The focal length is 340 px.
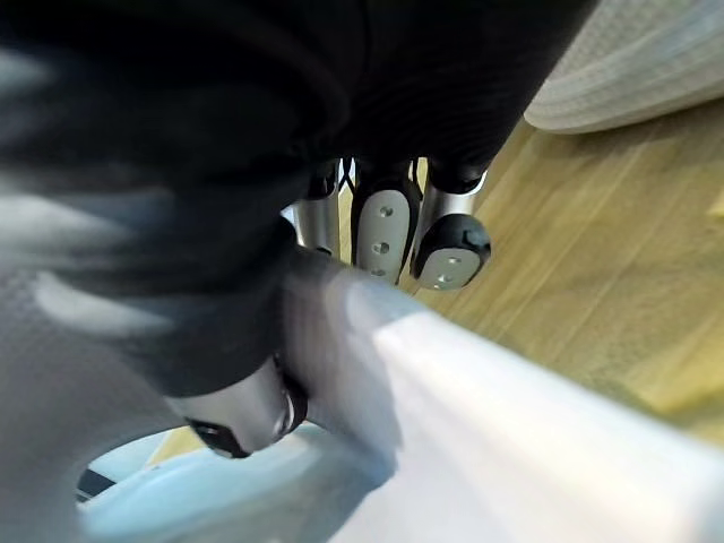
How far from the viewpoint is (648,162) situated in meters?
0.167

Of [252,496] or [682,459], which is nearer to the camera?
[682,459]

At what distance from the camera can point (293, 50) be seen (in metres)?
0.042

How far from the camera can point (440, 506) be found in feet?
0.214

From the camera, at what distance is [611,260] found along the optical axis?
0.505ft

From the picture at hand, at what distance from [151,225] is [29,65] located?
0.019m

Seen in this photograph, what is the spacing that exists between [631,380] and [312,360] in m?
0.120

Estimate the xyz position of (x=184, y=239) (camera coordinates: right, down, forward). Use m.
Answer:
(-0.023, -0.006, 0.047)

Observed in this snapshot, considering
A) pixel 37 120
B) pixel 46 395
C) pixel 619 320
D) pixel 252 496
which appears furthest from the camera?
pixel 619 320

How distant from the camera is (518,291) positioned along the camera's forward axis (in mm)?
184

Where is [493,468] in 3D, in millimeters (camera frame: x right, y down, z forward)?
(24, 31, 58)

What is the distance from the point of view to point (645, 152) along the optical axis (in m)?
0.171

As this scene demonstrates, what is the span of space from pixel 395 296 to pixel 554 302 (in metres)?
0.127

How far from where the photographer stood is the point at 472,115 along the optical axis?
69 millimetres

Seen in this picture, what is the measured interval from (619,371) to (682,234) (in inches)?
2.48

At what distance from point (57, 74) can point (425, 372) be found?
65 millimetres

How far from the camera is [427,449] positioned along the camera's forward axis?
6.6 cm

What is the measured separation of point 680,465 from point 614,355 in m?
0.101

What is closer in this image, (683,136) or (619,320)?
(619,320)

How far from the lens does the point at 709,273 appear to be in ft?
0.397

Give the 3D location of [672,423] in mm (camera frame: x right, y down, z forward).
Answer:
(102, 44, 107)

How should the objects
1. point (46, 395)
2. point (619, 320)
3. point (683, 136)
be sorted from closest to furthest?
1. point (46, 395)
2. point (619, 320)
3. point (683, 136)

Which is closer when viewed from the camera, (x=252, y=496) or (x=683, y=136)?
(x=252, y=496)
